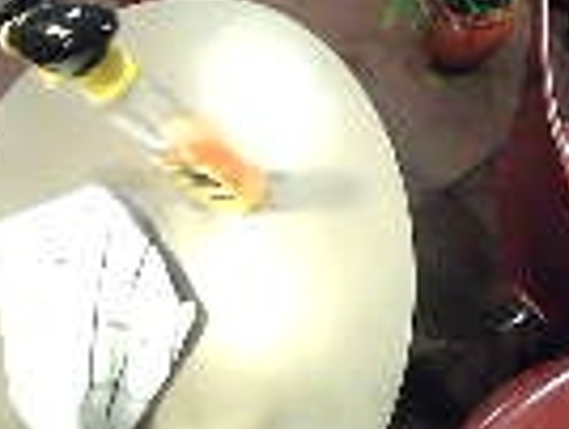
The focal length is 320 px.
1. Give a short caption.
Round table beside a potted plant
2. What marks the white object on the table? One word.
Lines
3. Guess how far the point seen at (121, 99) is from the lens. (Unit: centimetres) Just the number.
16.4
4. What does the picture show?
A blurry view from above of a round, pale table holding a white object with dark lines and a clear and orange item with a black and yellow end, with a potted plant and red furniture nearby.
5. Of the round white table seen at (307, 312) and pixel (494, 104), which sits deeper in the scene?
pixel (494, 104)
